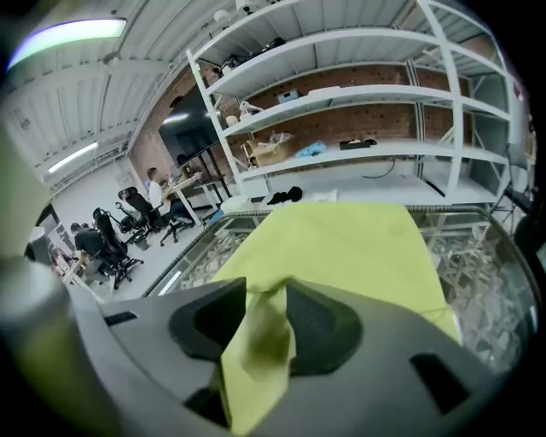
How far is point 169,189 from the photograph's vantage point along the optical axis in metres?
1.643

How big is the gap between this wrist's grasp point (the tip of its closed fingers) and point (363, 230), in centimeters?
14.2

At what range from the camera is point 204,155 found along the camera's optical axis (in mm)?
1871

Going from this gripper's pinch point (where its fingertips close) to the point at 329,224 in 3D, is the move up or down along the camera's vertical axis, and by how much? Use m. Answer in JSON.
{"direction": "up", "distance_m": 0.044}

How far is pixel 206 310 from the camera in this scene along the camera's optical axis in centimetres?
5.8

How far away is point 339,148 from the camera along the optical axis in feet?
2.981

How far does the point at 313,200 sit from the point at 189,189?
2.554 meters

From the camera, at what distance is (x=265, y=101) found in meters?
1.208

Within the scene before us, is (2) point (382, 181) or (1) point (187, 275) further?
(2) point (382, 181)

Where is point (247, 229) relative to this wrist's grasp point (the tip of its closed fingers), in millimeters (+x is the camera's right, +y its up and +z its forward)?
(-30, 30, 166)

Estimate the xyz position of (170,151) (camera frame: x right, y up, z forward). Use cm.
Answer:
(-147.5, 103.9, 160.4)

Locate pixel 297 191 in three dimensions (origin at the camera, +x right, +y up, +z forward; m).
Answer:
(0.343, 0.285, 1.339)

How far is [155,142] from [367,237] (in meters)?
3.717

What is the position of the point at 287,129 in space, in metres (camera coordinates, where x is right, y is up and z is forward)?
(0.257, 1.045, 1.328)

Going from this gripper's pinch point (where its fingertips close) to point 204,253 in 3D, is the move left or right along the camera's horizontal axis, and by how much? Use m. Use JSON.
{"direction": "left", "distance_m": 0.120}

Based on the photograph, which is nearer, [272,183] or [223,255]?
[223,255]

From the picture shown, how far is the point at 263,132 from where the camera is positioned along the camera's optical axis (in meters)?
1.437

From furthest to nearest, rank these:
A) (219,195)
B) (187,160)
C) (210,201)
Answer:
(210,201) → (219,195) → (187,160)

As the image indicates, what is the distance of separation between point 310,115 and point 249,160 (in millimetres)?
859

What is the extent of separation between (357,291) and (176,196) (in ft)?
11.068

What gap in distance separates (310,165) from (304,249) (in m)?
1.572

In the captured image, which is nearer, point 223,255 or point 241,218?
point 223,255

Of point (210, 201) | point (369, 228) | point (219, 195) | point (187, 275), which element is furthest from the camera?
point (210, 201)

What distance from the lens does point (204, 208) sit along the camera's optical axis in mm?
2721

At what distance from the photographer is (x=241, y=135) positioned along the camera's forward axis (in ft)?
5.107

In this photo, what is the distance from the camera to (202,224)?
2007mm

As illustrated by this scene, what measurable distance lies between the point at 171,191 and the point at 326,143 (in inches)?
86.45
